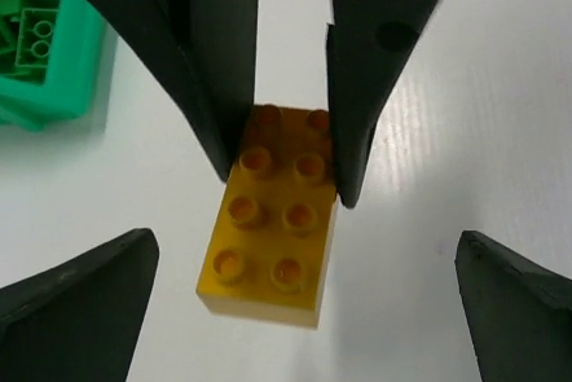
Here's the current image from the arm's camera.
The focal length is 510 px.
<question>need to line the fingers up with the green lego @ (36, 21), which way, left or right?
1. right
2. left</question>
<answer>2. left</answer>
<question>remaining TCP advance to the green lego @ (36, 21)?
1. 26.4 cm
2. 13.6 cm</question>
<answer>1. 26.4 cm</answer>
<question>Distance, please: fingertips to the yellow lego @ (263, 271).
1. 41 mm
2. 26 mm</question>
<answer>1. 41 mm</answer>
